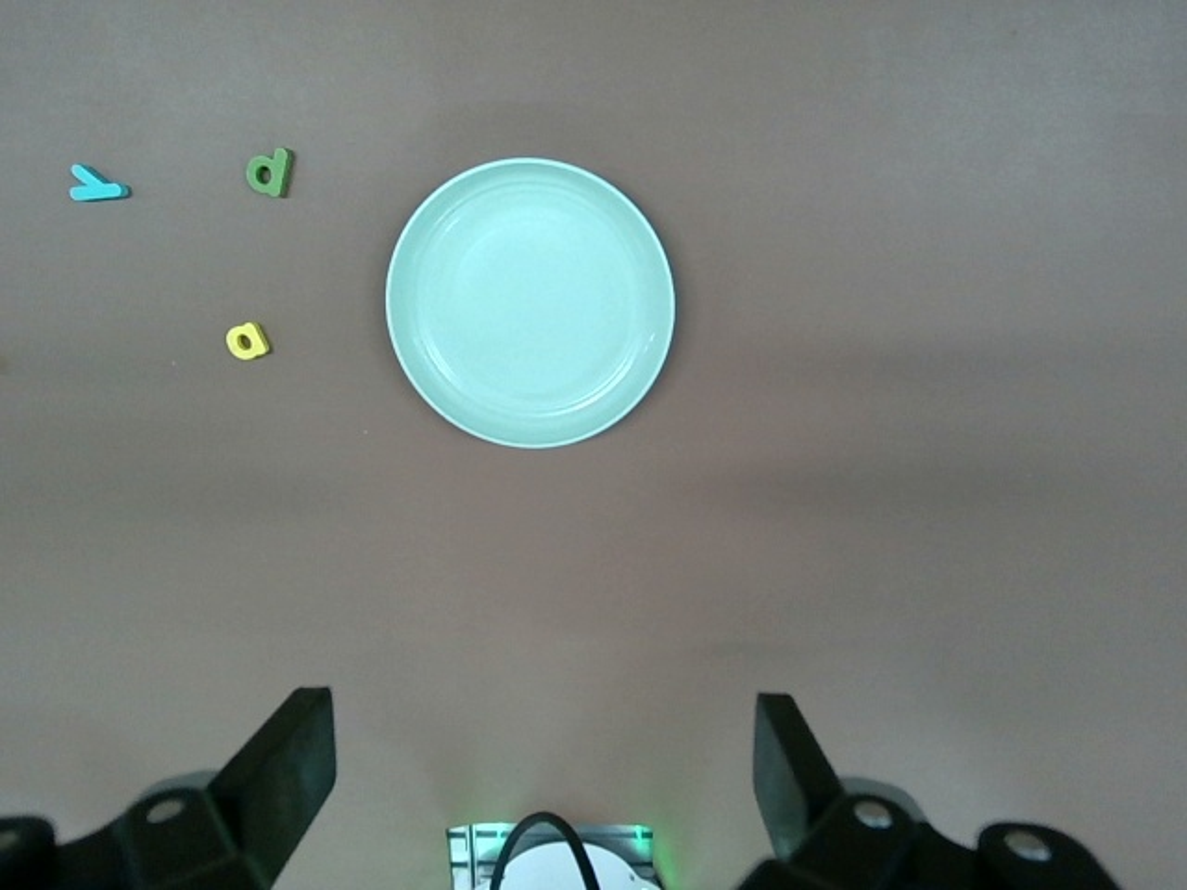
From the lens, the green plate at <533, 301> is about 0.513 m away.
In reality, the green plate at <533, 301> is 0.195 m wide.
